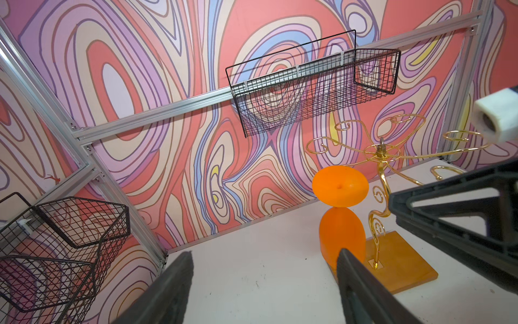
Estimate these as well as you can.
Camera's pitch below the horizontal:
28 degrees
